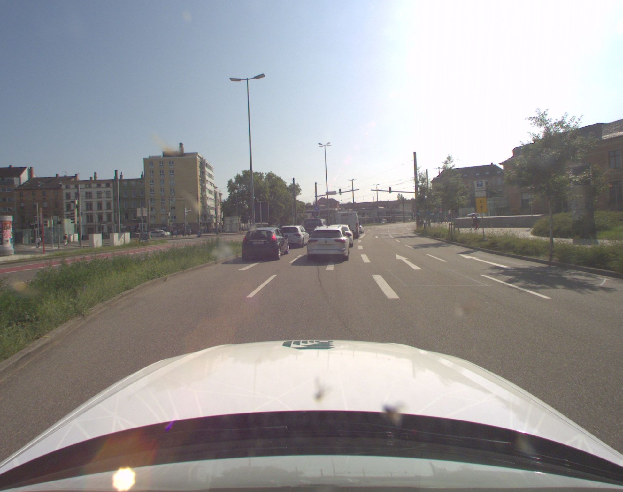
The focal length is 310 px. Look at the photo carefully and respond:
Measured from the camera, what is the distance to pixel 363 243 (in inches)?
917

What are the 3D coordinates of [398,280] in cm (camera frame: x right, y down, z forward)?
(229, 89, 841)

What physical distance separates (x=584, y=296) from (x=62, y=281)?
10551 mm

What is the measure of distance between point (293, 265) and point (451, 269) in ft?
17.6

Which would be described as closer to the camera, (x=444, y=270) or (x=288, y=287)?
(x=288, y=287)

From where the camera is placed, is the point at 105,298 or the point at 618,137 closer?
the point at 105,298

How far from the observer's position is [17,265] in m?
15.5

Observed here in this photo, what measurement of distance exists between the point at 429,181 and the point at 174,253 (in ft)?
97.5

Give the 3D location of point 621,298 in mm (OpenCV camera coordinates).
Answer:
(5846, 963, 6096)

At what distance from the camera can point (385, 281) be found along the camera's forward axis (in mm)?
8251

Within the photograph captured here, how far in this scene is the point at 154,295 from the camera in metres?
6.75

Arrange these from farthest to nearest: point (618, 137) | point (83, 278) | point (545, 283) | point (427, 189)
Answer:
point (618, 137) → point (427, 189) → point (545, 283) → point (83, 278)

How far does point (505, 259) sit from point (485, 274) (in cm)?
418

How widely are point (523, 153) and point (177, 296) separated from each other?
493 inches

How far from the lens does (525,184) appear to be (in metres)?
12.2

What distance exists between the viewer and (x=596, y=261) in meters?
9.70

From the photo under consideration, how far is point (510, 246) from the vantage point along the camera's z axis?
14.1 m

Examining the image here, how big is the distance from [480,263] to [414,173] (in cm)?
3390

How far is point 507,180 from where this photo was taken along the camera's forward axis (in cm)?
1287

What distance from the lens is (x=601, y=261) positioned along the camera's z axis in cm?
926

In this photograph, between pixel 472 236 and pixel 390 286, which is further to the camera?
pixel 472 236

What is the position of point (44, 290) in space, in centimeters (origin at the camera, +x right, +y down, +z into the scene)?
(-485, 78, 557)

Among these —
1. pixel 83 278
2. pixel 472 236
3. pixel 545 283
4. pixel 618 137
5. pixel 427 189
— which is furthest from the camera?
pixel 618 137
